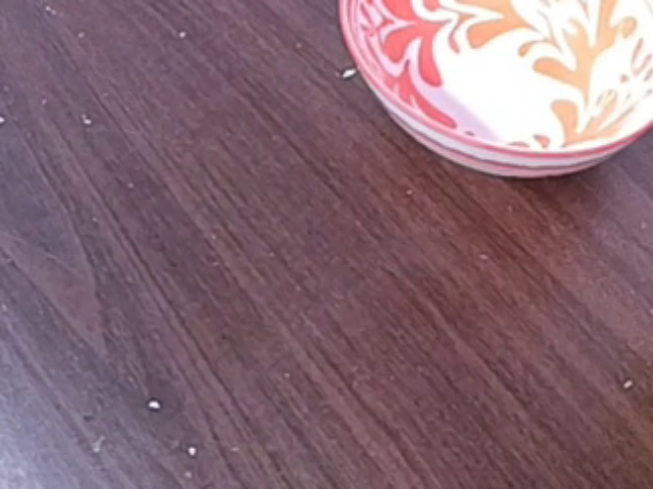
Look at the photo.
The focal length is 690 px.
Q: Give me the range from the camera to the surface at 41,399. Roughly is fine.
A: Along the camera's viewing axis, the surface at 41,399 is 23 centimetres out.
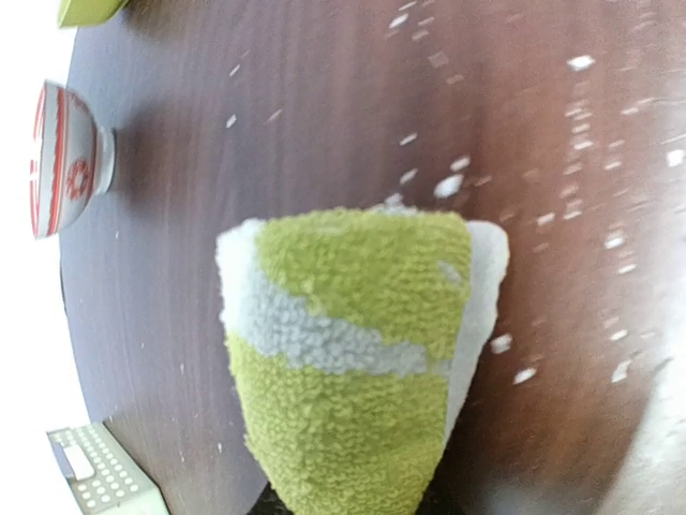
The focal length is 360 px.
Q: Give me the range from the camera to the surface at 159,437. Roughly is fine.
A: Along the camera's viewing axis, the surface at 159,437 is 22 centimetres out.
